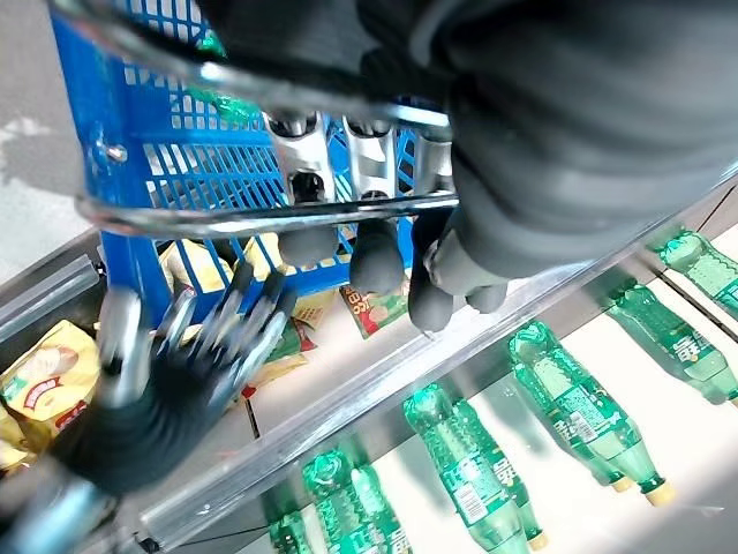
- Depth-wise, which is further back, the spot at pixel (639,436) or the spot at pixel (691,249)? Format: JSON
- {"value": "spot at pixel (691,249)"}
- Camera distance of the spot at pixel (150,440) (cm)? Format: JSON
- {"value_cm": 21.1}
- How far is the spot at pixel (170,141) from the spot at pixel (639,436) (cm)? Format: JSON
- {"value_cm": 59.0}
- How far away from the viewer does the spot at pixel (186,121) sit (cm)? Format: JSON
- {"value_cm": 35.8}
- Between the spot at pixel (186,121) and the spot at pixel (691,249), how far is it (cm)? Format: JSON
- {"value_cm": 69.1}
